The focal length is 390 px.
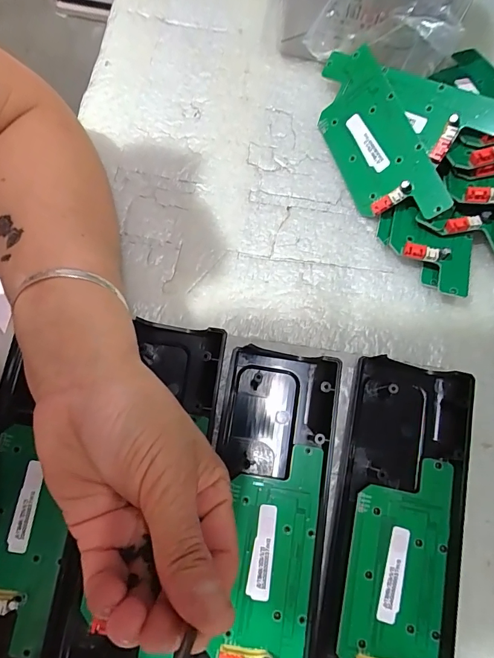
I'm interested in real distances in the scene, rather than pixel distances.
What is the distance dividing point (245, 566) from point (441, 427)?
145 mm

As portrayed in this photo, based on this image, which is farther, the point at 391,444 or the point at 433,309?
the point at 433,309

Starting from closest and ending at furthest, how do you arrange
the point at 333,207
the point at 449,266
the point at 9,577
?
the point at 9,577
the point at 449,266
the point at 333,207

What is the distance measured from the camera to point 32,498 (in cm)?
22.9

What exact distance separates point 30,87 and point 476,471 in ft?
1.177

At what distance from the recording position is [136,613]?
0.129 meters

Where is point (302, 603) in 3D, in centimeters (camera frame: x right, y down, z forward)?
(3.1, 15.2, 21.7)

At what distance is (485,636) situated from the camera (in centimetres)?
22.3

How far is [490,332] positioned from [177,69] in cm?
31.1

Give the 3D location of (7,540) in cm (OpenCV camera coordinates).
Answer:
(-13.6, 12.0, 22.2)

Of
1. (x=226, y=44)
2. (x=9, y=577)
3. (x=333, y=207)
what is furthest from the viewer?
(x=226, y=44)

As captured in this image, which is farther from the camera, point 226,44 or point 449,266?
point 226,44

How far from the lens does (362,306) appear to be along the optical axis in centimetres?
27.2

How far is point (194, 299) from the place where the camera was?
27.1cm

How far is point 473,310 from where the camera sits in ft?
0.895

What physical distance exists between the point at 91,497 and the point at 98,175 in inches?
7.34

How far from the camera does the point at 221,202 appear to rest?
11.40 inches

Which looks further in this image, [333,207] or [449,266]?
[333,207]

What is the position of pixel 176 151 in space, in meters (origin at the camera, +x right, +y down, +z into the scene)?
(-0.054, -0.136, 0.300)

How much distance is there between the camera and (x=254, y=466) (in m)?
0.243

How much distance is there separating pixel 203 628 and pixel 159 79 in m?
0.354

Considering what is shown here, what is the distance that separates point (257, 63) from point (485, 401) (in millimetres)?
307

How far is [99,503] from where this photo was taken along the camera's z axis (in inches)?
6.71
